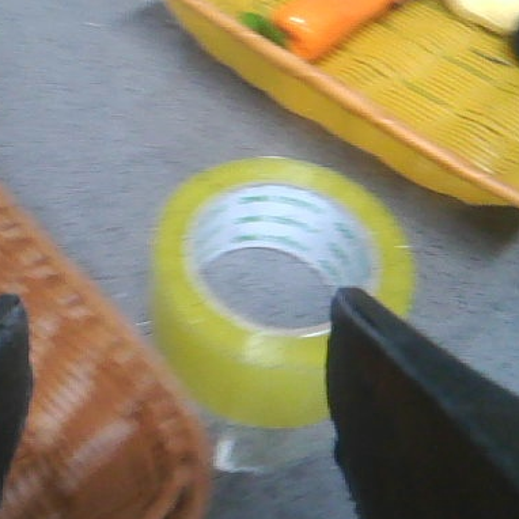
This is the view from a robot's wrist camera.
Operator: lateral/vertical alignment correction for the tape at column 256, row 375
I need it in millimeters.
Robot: Needs 31 millimeters right and 85 millimeters down to point at the tape at column 256, row 375.
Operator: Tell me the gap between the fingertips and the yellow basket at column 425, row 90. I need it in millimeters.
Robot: My estimate: 366 millimeters.
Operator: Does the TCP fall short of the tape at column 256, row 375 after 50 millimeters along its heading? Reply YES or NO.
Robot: YES
